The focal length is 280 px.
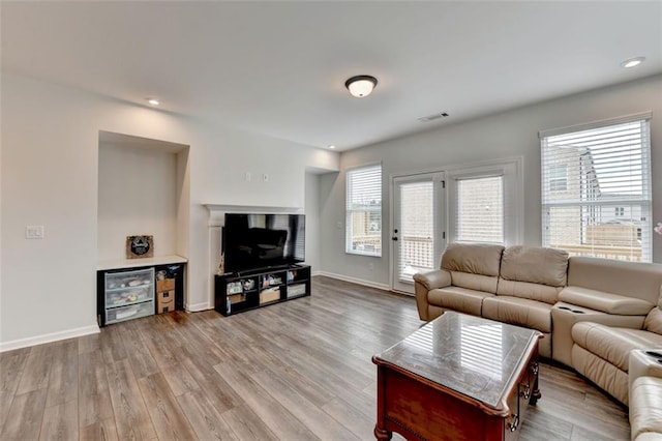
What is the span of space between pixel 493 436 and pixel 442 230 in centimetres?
344

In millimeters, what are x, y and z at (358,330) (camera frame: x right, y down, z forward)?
(315, 1266, 3250)

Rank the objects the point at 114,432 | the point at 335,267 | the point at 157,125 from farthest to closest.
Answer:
1. the point at 335,267
2. the point at 157,125
3. the point at 114,432

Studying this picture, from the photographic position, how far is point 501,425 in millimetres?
1188

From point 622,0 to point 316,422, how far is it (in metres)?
3.38

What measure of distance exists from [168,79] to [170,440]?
9.99ft

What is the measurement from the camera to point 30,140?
2.86 m

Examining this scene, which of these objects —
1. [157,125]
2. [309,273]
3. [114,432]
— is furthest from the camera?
[309,273]

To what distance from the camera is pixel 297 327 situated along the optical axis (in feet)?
11.0

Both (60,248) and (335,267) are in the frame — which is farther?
(335,267)

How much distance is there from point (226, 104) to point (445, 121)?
3.02 m

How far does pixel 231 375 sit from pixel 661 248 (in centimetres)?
417

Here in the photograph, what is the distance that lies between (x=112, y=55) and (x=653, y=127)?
511cm

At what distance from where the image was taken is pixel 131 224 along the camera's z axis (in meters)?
4.04

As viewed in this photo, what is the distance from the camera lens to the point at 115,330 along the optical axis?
3.24 meters

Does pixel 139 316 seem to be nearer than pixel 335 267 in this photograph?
Yes

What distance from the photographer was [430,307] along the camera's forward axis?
10.9 feet

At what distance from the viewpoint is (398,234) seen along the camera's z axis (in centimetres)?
493

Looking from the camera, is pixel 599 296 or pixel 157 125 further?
pixel 157 125

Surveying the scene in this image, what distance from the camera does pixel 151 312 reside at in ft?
12.4

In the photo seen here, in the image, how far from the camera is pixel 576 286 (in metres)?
2.87

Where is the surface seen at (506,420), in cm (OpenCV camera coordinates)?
(79, 90, 127)

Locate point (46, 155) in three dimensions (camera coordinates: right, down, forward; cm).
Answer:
(-296, -67, 294)
